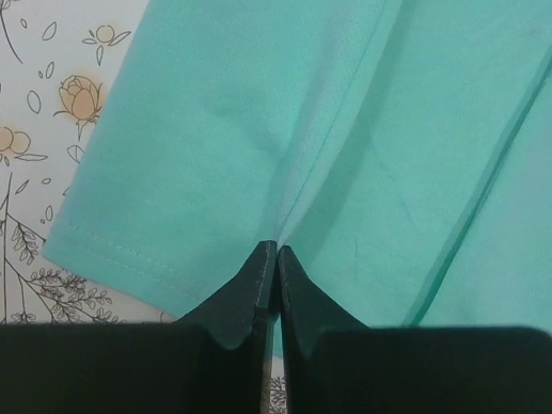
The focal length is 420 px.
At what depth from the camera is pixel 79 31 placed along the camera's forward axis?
0.178 meters

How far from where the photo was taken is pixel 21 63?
0.582ft

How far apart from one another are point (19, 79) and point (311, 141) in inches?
5.03

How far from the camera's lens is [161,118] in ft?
0.581

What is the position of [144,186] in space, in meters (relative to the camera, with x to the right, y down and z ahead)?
(-0.056, -0.009, 0.178)

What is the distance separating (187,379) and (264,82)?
0.519ft

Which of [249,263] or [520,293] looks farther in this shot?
[520,293]

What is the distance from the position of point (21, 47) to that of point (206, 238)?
11.4 centimetres

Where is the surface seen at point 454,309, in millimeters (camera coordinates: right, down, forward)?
(81, 46, 188)

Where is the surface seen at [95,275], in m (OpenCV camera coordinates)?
(-0.079, 0.030, 0.184)

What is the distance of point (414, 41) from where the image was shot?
7.10 inches

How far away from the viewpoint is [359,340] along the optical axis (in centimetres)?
3.3

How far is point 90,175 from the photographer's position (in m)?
0.180

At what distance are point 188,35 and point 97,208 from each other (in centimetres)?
8.3

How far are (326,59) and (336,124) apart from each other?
0.091ft

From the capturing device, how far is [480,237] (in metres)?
0.188

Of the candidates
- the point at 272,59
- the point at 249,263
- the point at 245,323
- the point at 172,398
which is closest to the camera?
the point at 172,398

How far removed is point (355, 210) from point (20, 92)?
0.153 m

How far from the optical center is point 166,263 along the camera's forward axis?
181 mm

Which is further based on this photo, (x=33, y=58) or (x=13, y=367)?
(x=33, y=58)

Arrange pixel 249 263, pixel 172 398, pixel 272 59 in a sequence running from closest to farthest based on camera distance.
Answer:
1. pixel 172 398
2. pixel 249 263
3. pixel 272 59

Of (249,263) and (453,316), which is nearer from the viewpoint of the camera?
(249,263)

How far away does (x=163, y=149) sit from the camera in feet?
0.582
